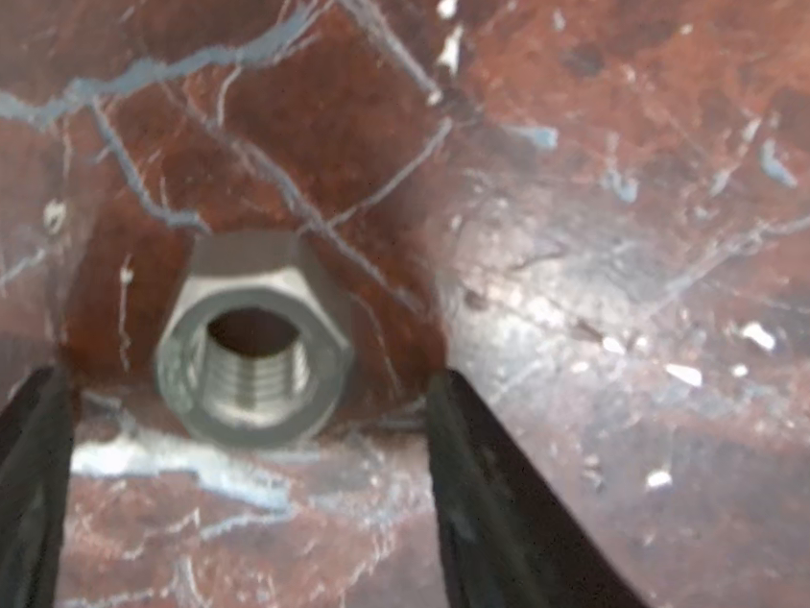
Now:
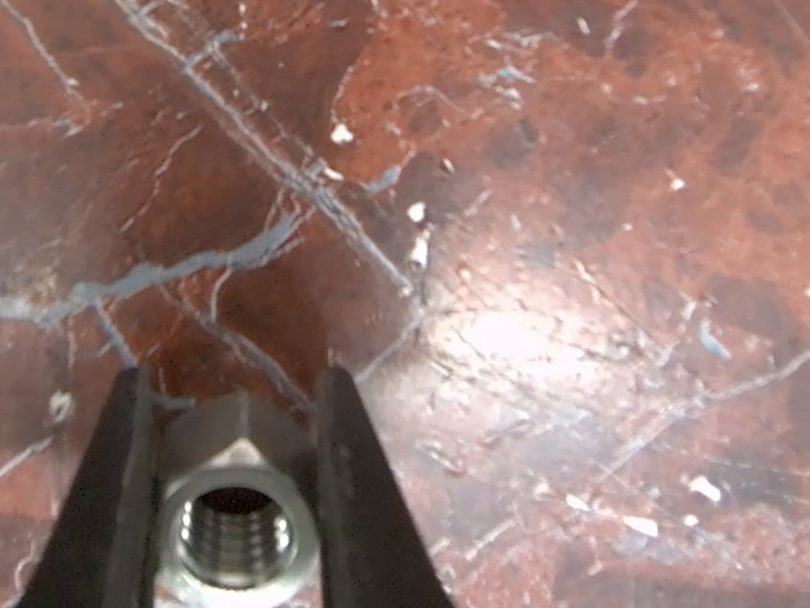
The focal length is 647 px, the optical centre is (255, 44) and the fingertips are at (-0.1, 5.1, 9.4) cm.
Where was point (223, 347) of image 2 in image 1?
[230, 155]
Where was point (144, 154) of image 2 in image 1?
out of view
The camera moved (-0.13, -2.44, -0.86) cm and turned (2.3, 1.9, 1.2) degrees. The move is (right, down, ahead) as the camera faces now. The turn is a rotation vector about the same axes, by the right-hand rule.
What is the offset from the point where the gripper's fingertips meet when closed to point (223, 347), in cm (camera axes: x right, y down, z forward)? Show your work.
Match in image 1: (230, 155)
Lens distortion: small, but non-square pixels can throw off triangulation
Depth by eye: about 9.7 cm
Right of the camera: about -0.5 cm
Down from the camera: about 4.3 cm
From the fingertips = (right, down, depth) - fingertips = (-0.5, 4.3, 9.7) - (-0.1, 5.1, 9.4) = (-0.4, -0.8, 0.3) cm
Would closing now pinch that exact spot? maybe
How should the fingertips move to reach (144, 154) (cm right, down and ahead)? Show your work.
Match in image 1: out of view, so can't triangulate
Depth by eye: about 9.2 cm
Right of the camera = (x - centre x) * depth / focal length = (144 - 255) * 9.2 / 647 = -1.6 cm
Down from the camera = (y - centre y) * depth / focal length = (154 - 44) * 9.2 / 647 = 1.6 cm
From the fingertips = (right, down, depth) - fingertips = (-1.6, 1.6, 9.2) - (-0.1, 5.1, 9.4) = (-1.5, -3.5, -0.2) cm
Would closing now pinch that exact spot? no
